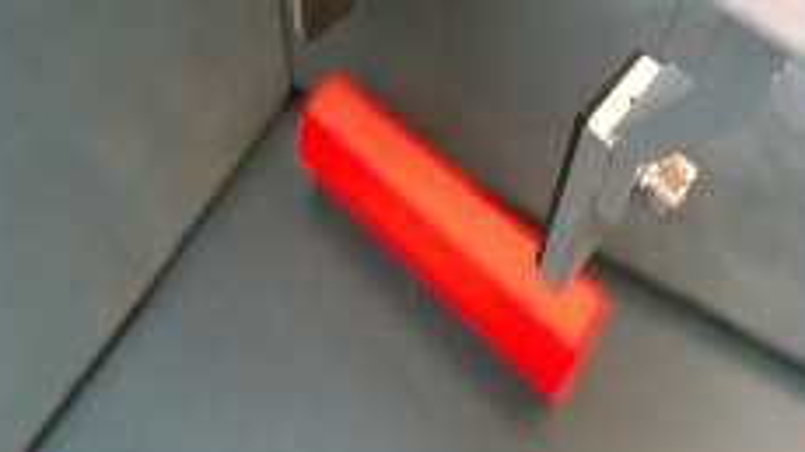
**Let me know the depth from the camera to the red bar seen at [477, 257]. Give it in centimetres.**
The camera is separated from the red bar seen at [477, 257] by 22.3 cm.

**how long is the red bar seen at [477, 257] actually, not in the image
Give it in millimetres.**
The longest visible dimension of the red bar seen at [477, 257] is 151 mm.

